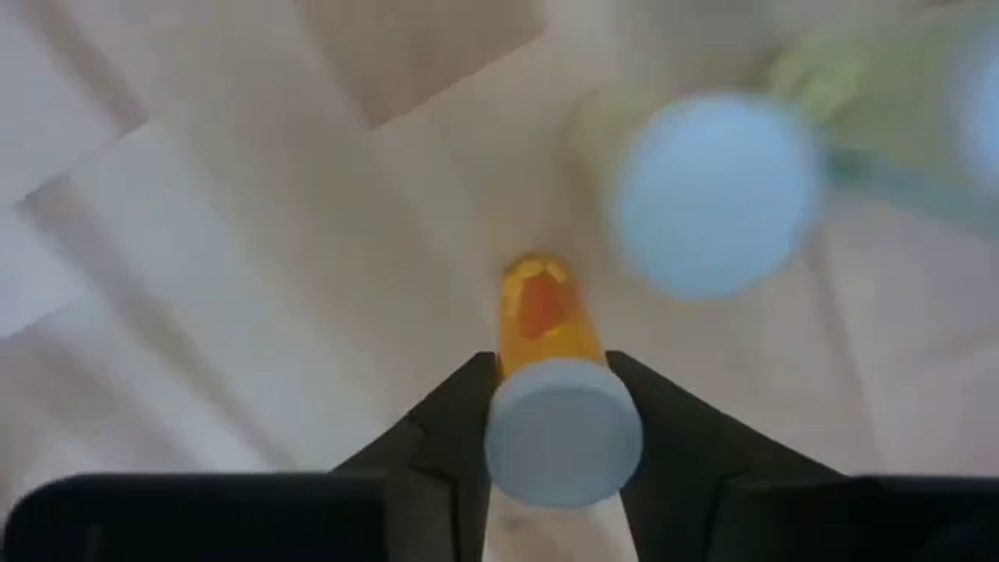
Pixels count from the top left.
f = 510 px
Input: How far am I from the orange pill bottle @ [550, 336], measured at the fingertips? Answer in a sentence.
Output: The distance from the fingertips to the orange pill bottle @ [550, 336] is 0.8 inches.
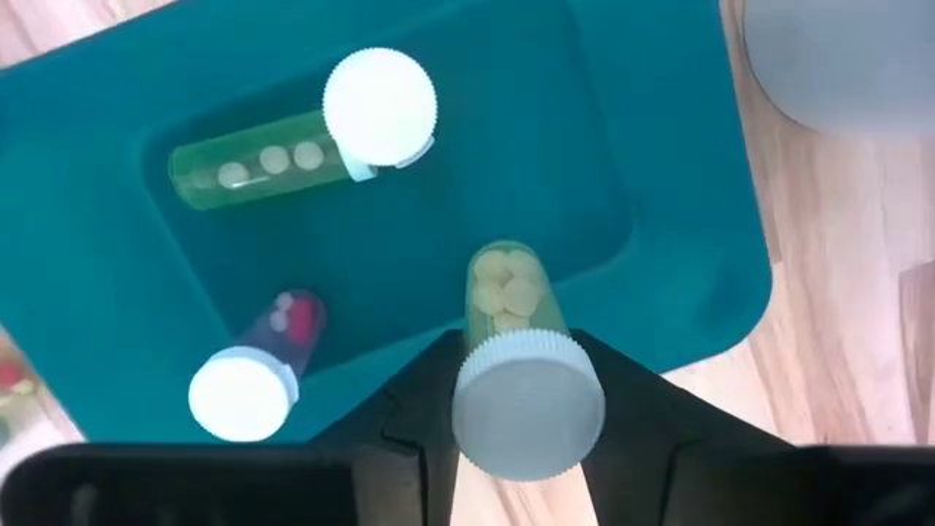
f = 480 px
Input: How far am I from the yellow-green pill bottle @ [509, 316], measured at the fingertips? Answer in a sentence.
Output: The distance from the fingertips to the yellow-green pill bottle @ [509, 316] is 0.7 inches.
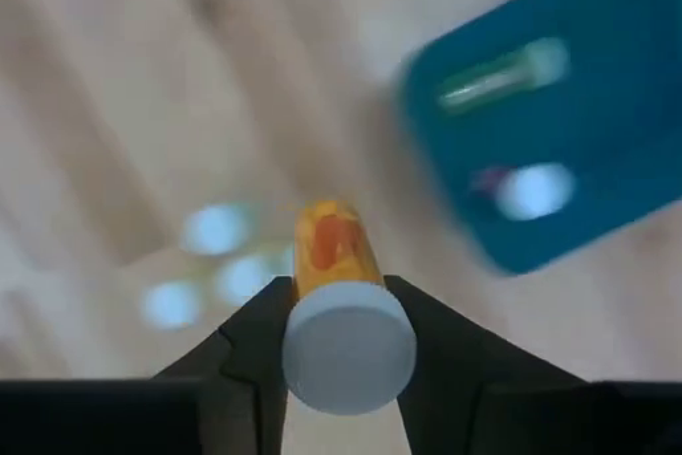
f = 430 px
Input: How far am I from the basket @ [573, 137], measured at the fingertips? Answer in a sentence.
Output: The distance from the fingertips to the basket @ [573, 137] is 9.4 inches.
